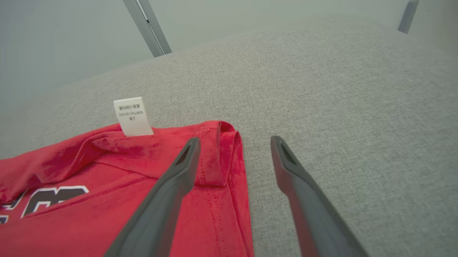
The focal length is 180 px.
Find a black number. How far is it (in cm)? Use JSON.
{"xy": [54, 196], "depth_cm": 16.4}
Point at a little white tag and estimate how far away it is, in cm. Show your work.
Position in the image: (133, 116)
Edge pixels: (126, 98), (138, 135)
Size in the image = √((138 − 126)² + (135 − 98)²) = 39 px
Physical size ≈ 3.1 cm
Depth = focal length × physical size / size in the image = 180 × 3.1 / 39 = 14.3 cm
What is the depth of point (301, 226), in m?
0.066
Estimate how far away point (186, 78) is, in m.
0.261
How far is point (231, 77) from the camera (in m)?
0.237
